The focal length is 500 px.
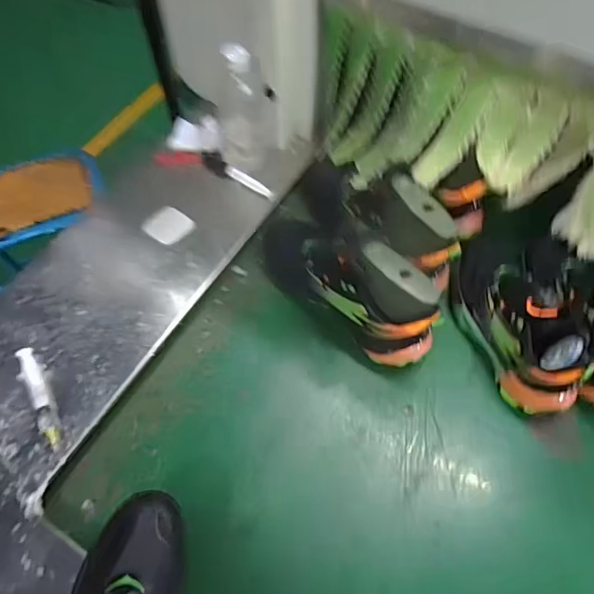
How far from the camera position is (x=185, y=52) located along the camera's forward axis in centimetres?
79.8

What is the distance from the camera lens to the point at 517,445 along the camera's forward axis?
57.8 centimetres

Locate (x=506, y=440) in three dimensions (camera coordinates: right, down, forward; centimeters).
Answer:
(24.4, 16.7, 58.2)

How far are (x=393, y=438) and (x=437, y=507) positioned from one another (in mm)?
87

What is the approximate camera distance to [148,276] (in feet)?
2.21

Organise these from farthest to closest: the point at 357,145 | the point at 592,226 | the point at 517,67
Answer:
the point at 357,145 > the point at 592,226 > the point at 517,67

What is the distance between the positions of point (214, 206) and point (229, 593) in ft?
1.62

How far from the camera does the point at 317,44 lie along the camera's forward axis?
67.1cm

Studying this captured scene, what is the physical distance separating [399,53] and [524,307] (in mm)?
342

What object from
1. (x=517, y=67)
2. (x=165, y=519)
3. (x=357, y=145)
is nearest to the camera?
(x=165, y=519)

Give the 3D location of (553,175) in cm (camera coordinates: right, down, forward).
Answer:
(31.1, -14.7, 60.6)

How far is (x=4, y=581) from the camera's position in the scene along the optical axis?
495 millimetres

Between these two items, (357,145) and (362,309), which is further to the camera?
(357,145)

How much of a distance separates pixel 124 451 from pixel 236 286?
10.15 inches

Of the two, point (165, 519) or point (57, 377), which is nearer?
point (165, 519)

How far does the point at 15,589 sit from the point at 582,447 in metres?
0.63

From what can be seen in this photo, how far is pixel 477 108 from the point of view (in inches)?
23.25

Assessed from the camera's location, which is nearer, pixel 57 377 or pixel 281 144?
pixel 57 377

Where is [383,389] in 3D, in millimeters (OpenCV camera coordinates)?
(109, 117, 629)

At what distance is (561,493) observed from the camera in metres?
0.56

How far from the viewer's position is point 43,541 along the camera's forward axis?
1.689 feet

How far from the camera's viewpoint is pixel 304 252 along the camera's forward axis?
0.66m

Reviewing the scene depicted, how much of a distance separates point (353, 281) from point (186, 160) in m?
0.37
